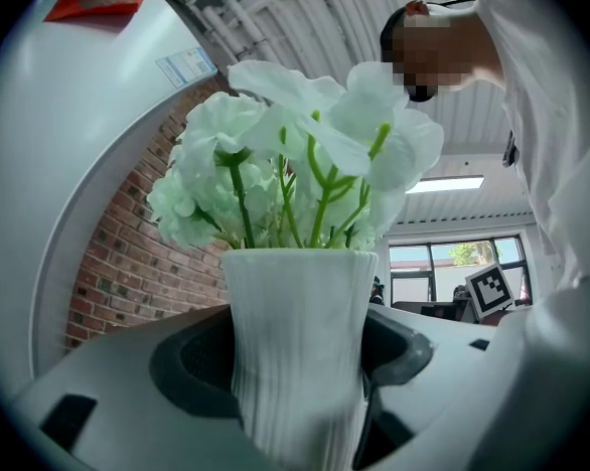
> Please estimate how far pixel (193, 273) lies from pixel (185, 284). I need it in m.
~0.074 meters
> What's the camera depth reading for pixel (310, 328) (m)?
~0.067 meters
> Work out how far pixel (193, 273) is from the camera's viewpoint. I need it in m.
~0.733 meters
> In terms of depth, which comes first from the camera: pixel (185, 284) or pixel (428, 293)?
pixel (185, 284)
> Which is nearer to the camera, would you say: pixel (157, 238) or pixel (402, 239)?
pixel (157, 238)
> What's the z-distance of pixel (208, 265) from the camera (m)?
~0.819 meters
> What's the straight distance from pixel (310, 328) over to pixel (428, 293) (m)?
~3.851 meters
